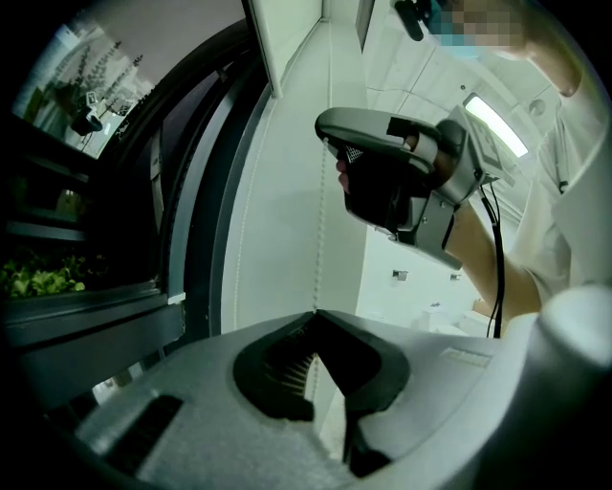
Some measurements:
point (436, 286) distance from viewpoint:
156.2 cm.
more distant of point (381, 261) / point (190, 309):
Point (381, 261).
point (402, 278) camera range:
160.7 cm.
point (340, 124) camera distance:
10.2 cm.
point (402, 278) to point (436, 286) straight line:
60.6 cm.
